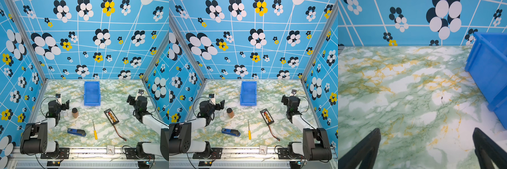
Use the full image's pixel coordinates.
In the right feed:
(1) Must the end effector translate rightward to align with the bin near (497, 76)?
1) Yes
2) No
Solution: 1
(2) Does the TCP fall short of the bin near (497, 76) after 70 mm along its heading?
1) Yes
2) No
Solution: 1
